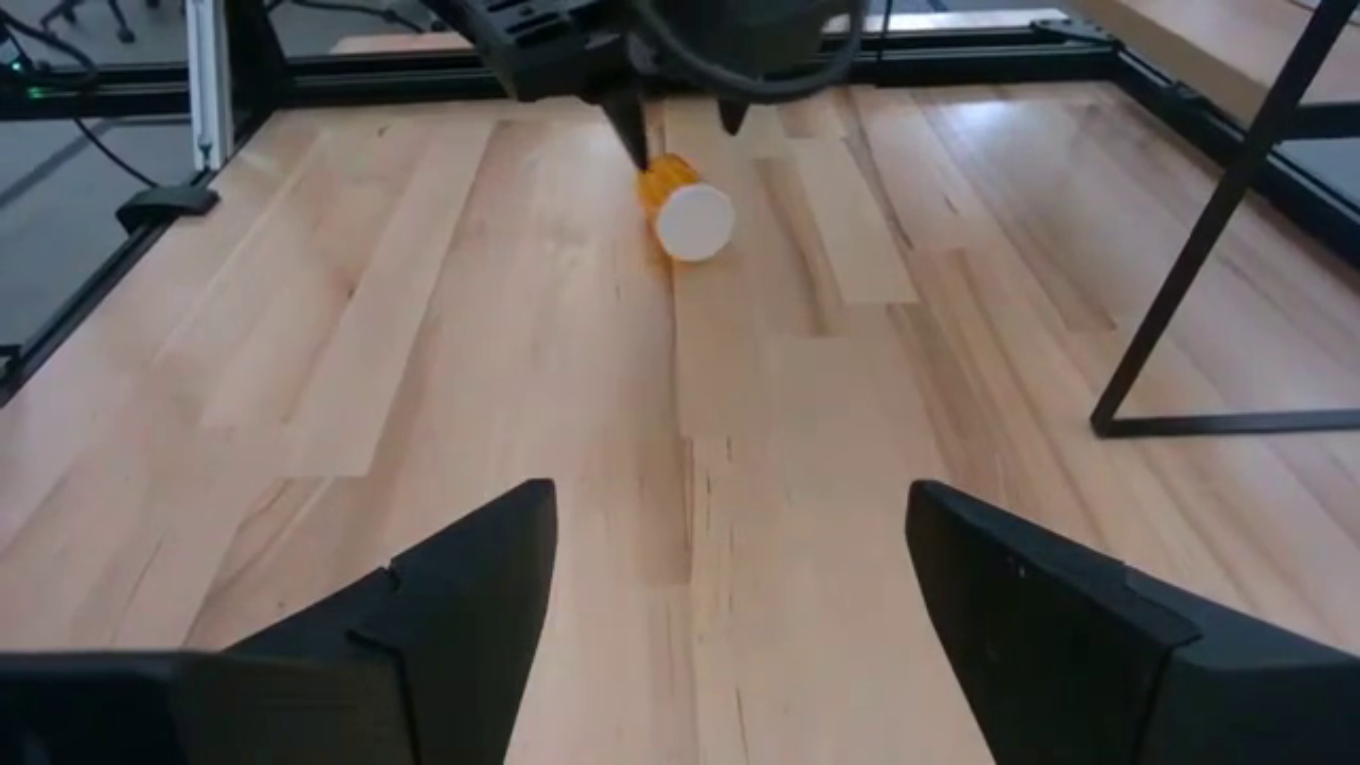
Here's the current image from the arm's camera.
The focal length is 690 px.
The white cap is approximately 0.046 m in width.
